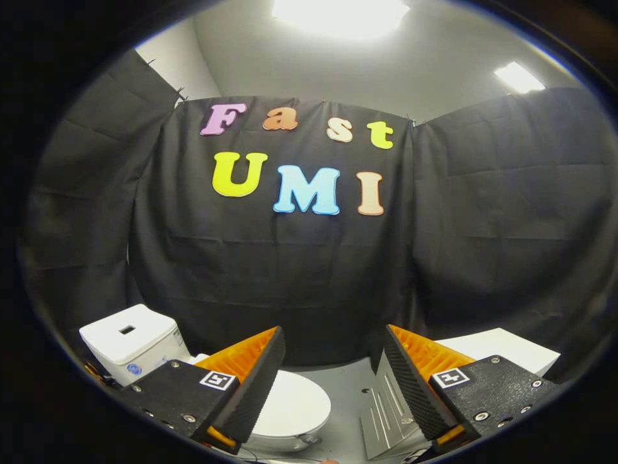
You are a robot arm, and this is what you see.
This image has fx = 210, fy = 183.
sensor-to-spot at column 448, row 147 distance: 1.054 metres
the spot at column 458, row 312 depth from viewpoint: 0.773 metres
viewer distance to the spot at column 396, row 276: 1.216 metres
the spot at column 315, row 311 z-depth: 1.134 metres
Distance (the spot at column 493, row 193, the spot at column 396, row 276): 0.822 metres
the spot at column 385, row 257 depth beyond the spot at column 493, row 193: 0.533 metres
